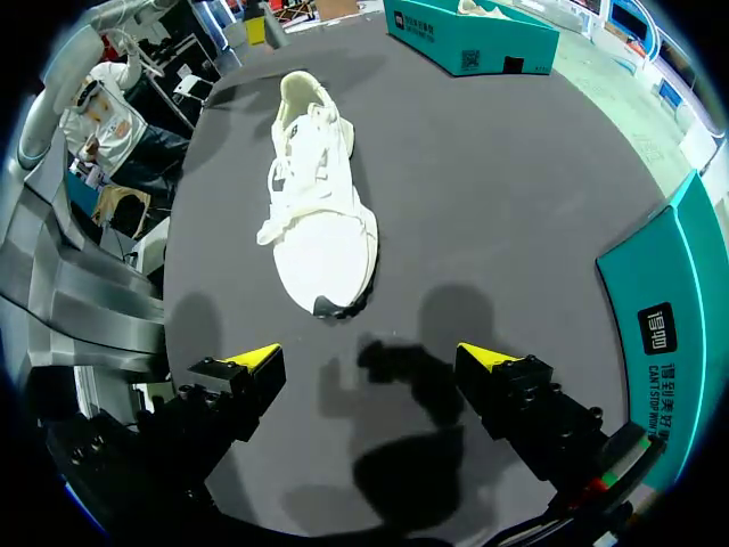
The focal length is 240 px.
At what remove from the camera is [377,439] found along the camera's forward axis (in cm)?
19.0

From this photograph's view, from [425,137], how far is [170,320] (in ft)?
1.562

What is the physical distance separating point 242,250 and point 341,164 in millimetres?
182

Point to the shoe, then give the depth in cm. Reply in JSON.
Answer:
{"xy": [318, 205], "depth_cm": 19.5}

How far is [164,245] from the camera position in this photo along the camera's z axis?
0.643m

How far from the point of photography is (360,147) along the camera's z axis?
31.0 centimetres

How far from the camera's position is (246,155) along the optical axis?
0.358 m

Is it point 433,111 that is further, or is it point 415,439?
point 433,111

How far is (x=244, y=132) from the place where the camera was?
1.281ft

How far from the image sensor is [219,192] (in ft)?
1.119

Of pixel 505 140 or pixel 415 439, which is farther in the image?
pixel 505 140

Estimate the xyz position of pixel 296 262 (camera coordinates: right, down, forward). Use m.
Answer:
(-0.062, 0.001, 0.198)

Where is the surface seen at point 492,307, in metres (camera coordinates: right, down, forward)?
(0.121, 0.045, 0.213)

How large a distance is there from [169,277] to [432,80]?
58.9cm

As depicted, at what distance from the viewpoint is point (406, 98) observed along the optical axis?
1.102ft

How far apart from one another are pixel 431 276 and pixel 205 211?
366 mm

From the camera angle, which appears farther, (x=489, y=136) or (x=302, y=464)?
(x=489, y=136)

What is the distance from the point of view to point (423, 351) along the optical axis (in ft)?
0.699
